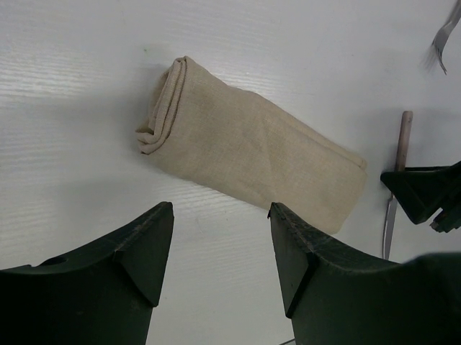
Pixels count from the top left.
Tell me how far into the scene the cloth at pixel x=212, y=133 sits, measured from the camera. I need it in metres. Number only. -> 0.236
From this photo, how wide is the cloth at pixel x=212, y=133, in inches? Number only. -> 3.8
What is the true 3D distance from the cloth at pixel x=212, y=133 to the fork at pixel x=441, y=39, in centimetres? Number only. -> 35.5
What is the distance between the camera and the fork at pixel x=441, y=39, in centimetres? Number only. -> 37.0
